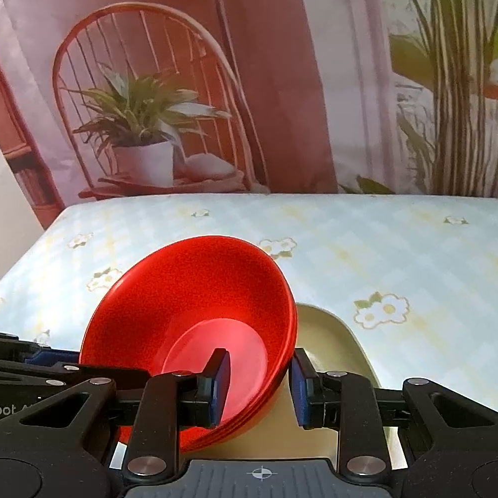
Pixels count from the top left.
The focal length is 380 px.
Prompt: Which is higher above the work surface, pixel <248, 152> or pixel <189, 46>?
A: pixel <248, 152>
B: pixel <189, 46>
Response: B: pixel <189, 46>

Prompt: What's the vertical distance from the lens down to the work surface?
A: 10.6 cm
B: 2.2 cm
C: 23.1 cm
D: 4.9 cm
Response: C: 23.1 cm

